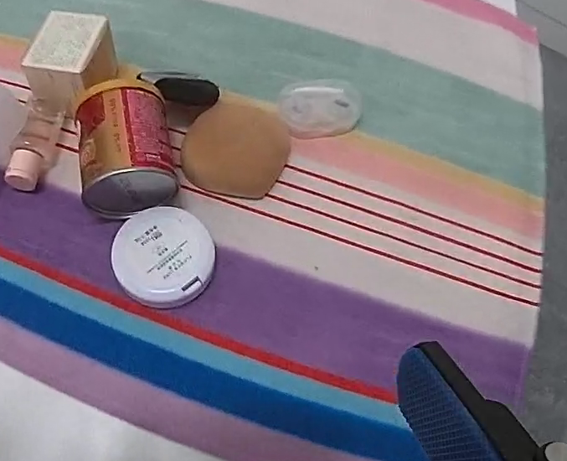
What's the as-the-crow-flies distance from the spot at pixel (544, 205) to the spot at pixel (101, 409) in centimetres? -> 31.6 cm
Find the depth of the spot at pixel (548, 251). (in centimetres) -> 86.8 cm
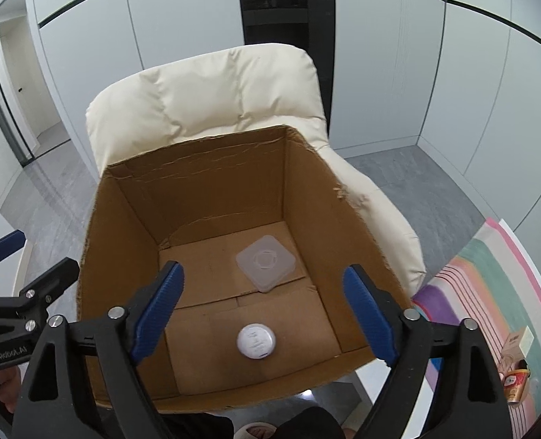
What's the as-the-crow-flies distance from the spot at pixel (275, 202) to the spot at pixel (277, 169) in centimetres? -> 7.9 cm
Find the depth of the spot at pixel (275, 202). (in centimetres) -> 43.3 cm
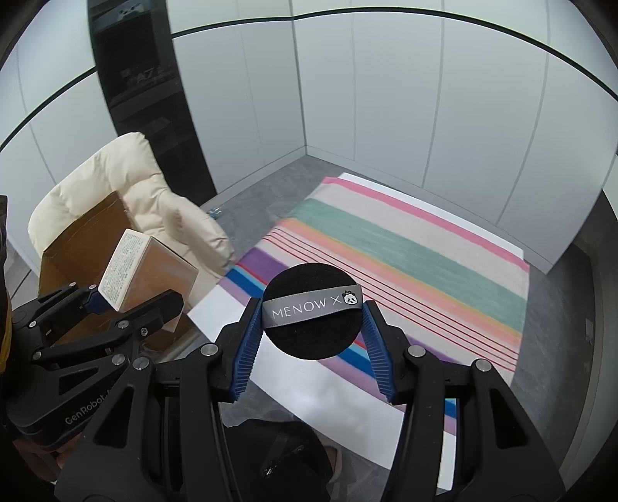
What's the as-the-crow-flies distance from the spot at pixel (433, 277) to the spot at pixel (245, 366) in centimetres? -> 41.7 cm
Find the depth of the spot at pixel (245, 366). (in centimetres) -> 7.6 cm
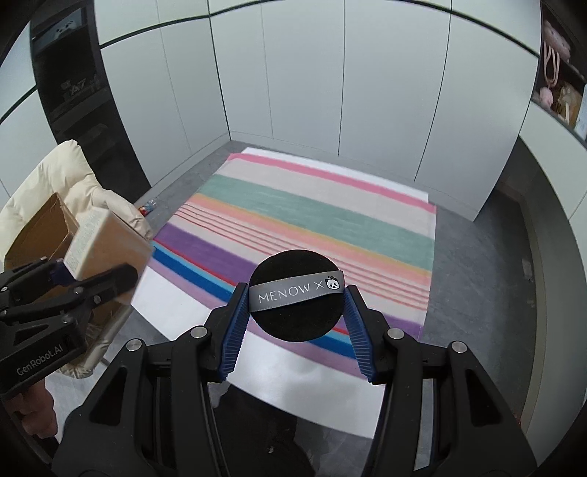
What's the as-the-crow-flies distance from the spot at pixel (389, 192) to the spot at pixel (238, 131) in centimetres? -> 140.3 cm
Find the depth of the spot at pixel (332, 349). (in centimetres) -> 29.7 cm
